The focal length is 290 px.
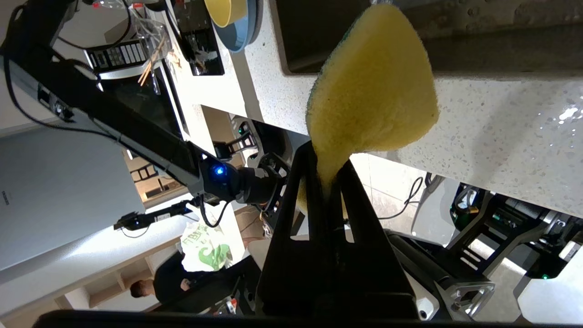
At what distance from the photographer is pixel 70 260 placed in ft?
9.640

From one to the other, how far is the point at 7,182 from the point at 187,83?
1.095 metres

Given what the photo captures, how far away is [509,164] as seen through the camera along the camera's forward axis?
0.783ft

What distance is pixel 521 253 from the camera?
0.974 meters

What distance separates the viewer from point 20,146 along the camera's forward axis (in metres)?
1.441

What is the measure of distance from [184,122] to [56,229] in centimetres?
88.8

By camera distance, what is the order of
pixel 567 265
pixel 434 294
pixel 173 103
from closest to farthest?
1. pixel 434 294
2. pixel 567 265
3. pixel 173 103

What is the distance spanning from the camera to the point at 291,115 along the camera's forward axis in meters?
0.523

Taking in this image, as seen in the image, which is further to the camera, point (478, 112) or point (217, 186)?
point (217, 186)

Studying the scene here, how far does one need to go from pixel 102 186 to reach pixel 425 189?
5.470ft

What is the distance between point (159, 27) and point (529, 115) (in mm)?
1240

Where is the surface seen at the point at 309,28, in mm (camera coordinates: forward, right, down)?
(502, 28, -239)

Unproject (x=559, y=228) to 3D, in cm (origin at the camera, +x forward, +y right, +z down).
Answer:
(83.0, 76.2, 17.4)

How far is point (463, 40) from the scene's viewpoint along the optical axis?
0.393m

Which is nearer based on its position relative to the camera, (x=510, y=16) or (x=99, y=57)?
(x=510, y=16)

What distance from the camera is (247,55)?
1.966 ft

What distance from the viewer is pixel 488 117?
239mm

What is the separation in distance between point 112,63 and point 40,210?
897 millimetres

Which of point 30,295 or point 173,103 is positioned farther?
point 30,295

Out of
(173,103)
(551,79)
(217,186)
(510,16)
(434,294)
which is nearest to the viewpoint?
(551,79)

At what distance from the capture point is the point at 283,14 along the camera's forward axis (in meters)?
0.476

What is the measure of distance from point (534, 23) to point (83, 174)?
6.278 feet

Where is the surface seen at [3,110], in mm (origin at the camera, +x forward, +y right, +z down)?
(1371, -1372, -271)
